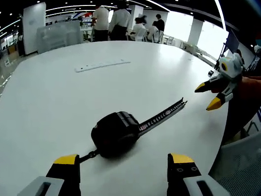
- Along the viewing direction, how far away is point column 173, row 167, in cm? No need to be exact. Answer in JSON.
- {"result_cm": 7}
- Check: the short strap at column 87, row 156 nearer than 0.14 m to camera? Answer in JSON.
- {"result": false}
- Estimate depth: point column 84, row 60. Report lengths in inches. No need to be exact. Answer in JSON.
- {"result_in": 20}
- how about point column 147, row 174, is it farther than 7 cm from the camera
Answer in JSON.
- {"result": true}
